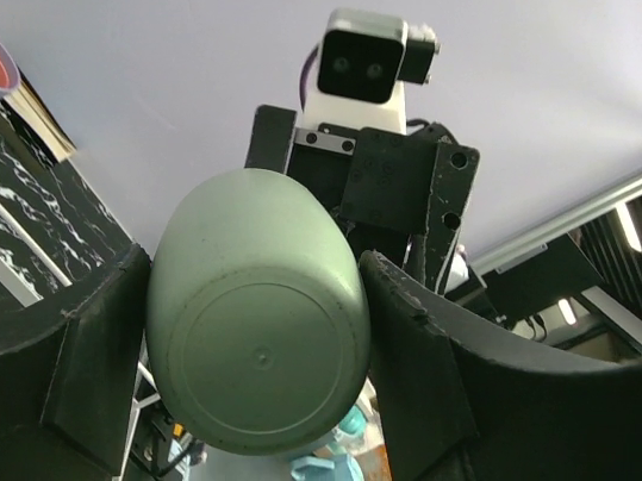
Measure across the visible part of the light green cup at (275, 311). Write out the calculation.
True span ≈ 5.3 cm
Edges: (148, 311), (367, 311)
Apparent span = 367 - 148 = 219 px
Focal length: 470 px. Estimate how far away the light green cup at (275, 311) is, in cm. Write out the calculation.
Distance = focal length · true span / apparent span = 470 · 5.3 / 219 = 11.4 cm
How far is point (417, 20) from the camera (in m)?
0.751
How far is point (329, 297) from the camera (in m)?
0.107
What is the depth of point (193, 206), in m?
0.150
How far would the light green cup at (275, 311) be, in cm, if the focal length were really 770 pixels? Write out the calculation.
Distance = focal length · true span / apparent span = 770 · 5.3 / 219 = 18.6 cm
